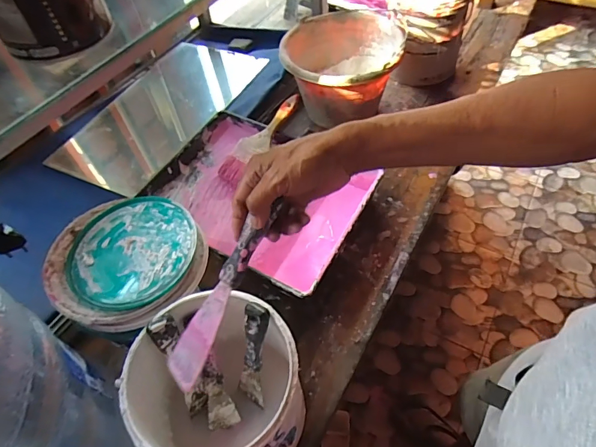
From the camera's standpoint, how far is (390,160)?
1.222 feet

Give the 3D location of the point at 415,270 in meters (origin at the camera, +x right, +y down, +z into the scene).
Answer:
(0.442, 0.175, 1.551)

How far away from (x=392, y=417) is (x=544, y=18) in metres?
2.273

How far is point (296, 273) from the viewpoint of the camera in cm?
69.5

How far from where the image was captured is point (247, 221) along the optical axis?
1.290 ft

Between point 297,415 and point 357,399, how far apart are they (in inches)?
34.12

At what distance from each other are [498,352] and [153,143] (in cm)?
132.5

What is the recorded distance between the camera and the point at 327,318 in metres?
0.652

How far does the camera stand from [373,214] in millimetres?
777

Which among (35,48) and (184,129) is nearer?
(35,48)

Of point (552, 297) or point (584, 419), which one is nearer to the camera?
point (584, 419)

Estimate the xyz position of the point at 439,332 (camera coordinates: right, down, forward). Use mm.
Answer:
(478, 368, 1392)

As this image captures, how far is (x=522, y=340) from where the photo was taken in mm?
1348

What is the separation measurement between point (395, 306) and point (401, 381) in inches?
10.02

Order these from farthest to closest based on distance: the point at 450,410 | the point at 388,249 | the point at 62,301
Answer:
the point at 450,410 → the point at 388,249 → the point at 62,301

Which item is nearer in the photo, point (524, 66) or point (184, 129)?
point (184, 129)

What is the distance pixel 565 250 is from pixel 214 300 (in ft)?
5.135

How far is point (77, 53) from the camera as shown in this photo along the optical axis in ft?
1.865

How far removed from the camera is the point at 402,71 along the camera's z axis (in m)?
0.961

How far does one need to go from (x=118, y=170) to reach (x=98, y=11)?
79.9 cm

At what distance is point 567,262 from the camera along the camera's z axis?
4.941 feet

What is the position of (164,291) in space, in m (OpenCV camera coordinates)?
(-0.159, 0.081, 0.489)

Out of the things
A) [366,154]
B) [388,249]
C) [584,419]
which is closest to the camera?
[584,419]
